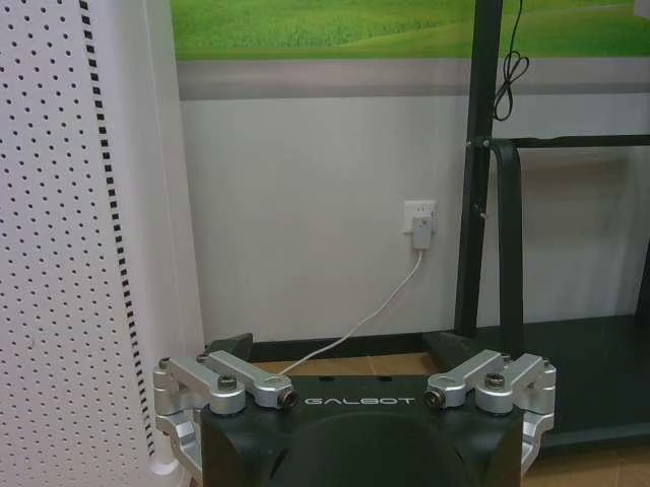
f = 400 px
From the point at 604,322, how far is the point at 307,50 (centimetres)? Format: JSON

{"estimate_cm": 106.3}

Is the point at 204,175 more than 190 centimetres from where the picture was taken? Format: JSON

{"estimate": false}

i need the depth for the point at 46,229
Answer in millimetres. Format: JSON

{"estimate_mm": 452}

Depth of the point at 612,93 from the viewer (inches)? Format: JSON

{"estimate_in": 39.4}

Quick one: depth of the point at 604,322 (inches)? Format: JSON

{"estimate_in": 43.2}

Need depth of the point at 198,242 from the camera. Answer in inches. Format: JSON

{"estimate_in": 39.4}

